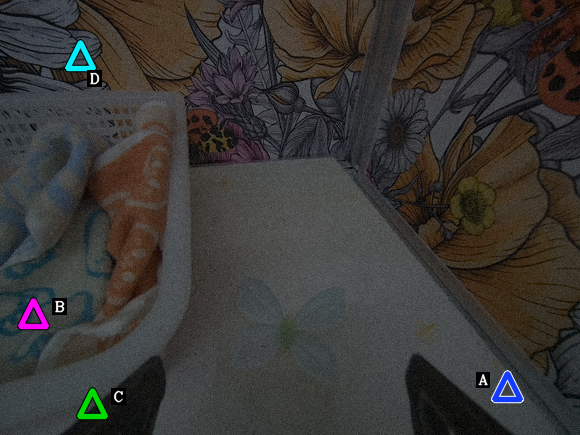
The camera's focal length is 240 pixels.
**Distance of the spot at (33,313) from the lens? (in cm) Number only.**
15.9

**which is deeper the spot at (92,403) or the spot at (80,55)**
spot at (80,55)

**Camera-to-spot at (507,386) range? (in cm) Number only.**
19.0

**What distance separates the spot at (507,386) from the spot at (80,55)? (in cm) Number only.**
56.3

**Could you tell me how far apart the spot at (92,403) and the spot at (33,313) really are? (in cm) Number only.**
10.4

